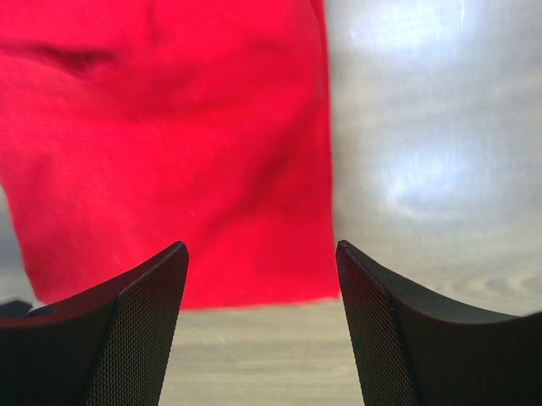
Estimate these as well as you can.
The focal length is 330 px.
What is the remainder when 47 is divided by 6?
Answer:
Five
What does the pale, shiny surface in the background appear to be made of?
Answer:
It appears to be made of wood or a wood-like laminate.
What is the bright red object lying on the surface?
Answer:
It is a piece of cloth, possibly a garment.
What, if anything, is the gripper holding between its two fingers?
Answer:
Nothing is being held.
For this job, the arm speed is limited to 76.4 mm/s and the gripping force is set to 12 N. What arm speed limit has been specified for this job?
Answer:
The arm speed limit is 76.4 mm/s.
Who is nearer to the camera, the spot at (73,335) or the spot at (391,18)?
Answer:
spot at (73,335)
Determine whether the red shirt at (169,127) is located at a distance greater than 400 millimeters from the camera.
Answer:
No
